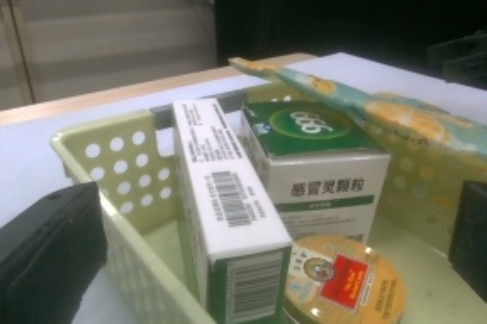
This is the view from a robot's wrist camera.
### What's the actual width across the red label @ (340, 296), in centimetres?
1.7 centimetres.

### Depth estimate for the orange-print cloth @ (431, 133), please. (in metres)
0.204 metres.

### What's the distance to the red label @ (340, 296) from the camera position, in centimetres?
19.4 centimetres.

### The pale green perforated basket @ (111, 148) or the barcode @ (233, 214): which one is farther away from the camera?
The pale green perforated basket.

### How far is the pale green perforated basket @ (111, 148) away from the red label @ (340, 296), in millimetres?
159 millimetres.

